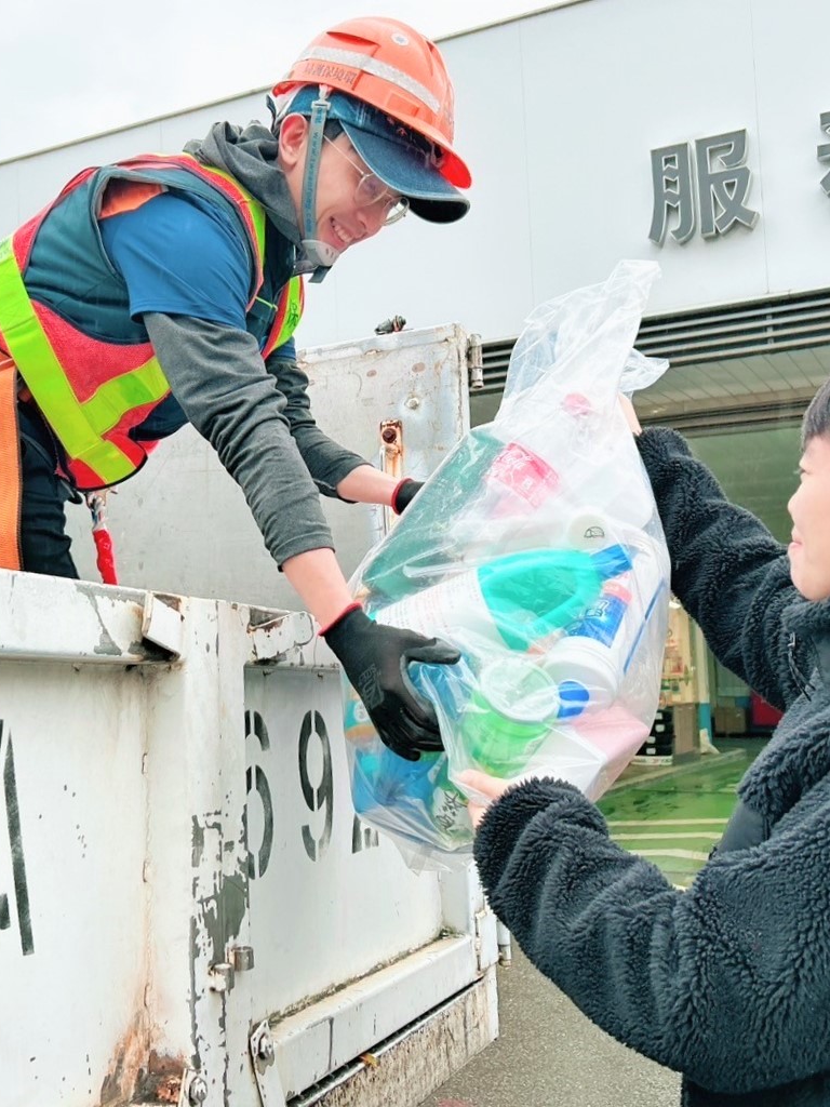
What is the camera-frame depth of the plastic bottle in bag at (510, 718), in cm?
138.1
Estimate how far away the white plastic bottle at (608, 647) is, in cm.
143.9
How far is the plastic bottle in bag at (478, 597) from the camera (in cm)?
147.8
